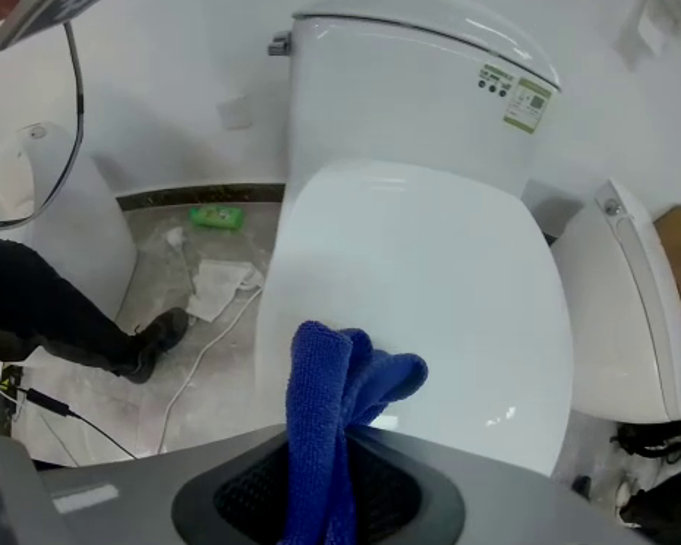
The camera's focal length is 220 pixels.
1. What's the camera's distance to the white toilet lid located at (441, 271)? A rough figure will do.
21 cm
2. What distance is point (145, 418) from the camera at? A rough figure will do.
44 cm
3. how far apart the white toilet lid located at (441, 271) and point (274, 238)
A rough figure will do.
65 cm
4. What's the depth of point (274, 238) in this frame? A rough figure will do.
77 cm
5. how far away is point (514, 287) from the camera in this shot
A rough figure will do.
22 cm
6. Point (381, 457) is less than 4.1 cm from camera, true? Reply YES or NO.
NO
